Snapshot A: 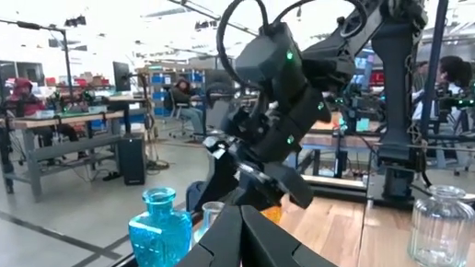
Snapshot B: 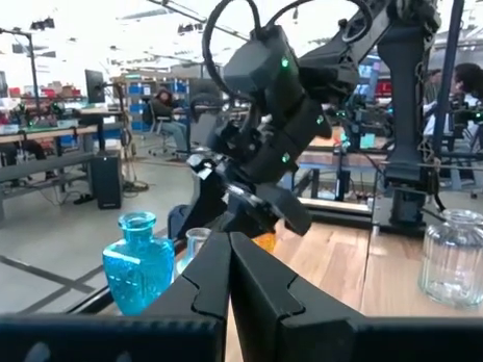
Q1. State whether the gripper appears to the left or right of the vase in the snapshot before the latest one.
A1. Left

